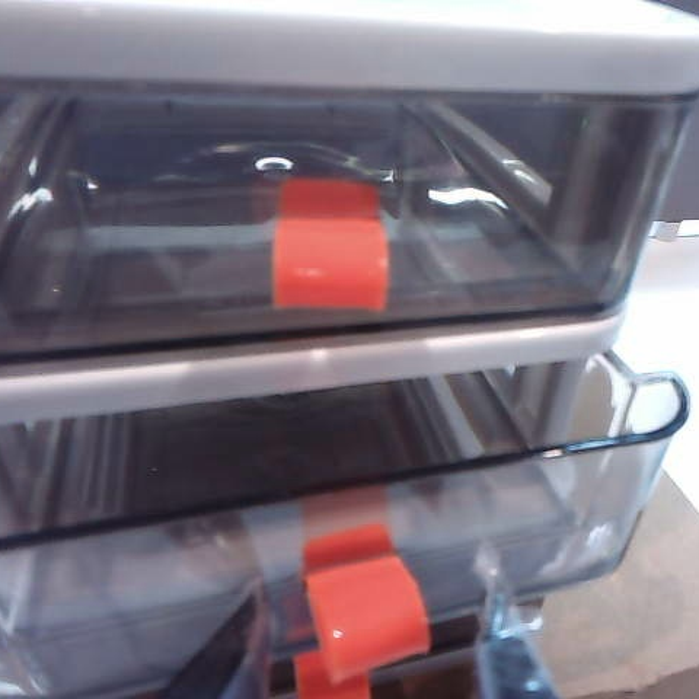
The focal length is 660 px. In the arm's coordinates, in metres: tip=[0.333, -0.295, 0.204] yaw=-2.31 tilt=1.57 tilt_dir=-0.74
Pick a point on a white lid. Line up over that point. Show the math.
White lid: pixel (609, 47)
Going straight down, the gripper lands at: (371, 666)
Gap right in the picture ≈ 0.031 m
Gap up in the picture ≈ 0.057 m
Picture right, in the arm's axes = (cos(yaw), sin(yaw)) = (cos(-2.31), sin(-2.31)) = (-0.674, -0.739)
Picture up, in the arm's axes = (-sin(yaw), cos(yaw)) = (0.739, -0.674)
Move = gap right · picture right + gap up · picture up = 0.031 · (-0.674, -0.739) + 0.057 · (0.739, -0.674) = (0.021, -0.061) m
Goal = tip + move = (0.333, -0.295) + (0.021, -0.061) = (0.354, -0.356) m
Length of the move = √(0.021² + (-0.061)²) = 0.065 m
Lined up to begin with (within 0.02 m)? 0.065 ≥ 0.02, so no
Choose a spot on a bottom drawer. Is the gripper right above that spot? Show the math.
Bottom drawer: pixel (104, 574)
Going straight down, the gripper lands at: (371, 666)
Gap right in the picture ≈ -0.051 m
Gap up in the picture ≈ 0.024 m
Picture right, in the arm's axes = (cos(yaw), sin(yaw)) = (cos(-2.31), sin(-2.31)) = (-0.674, -0.739)
Picture up, in the arm's axes = (-sin(yaw), cos(yaw)) = (0.739, -0.674)
Move = gap right · picture right + gap up · picture up = -0.051 · (-0.674, -0.739) + 0.024 · (0.739, -0.674) = (0.052, 0.022) m
Goal = tip + move = (0.333, -0.295) + (0.052, 0.022) = (0.385, -0.273) m
Length of the move = √(0.052² + 0.022²) = 0.056 m
Lined up (within 0.02 m)? 0.056 ≥ 0.02, so no
